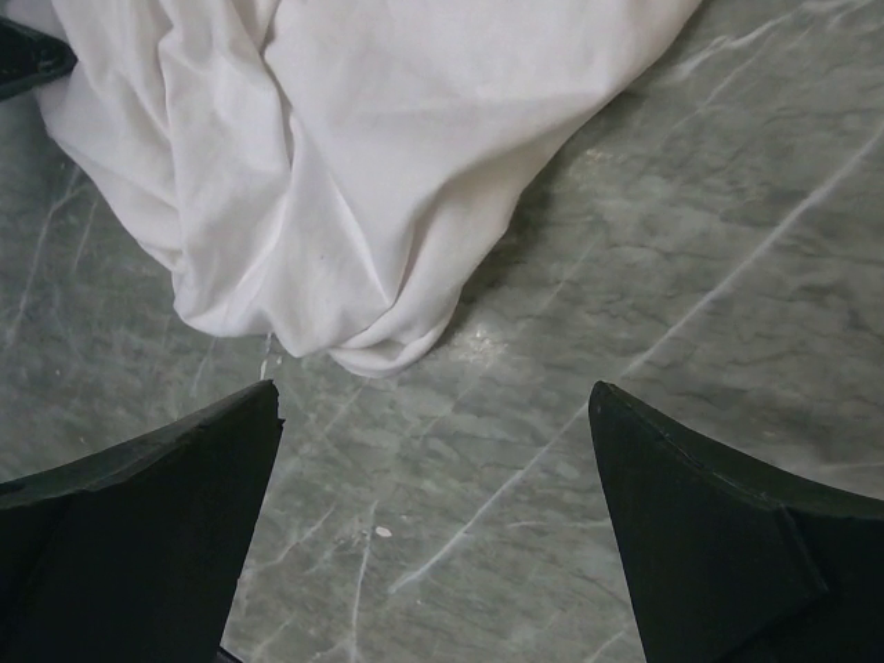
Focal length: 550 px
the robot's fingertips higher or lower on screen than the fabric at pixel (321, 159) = lower
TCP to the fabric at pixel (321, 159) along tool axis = 10.1 cm
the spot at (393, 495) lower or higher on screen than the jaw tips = lower
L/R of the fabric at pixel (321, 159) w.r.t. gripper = left
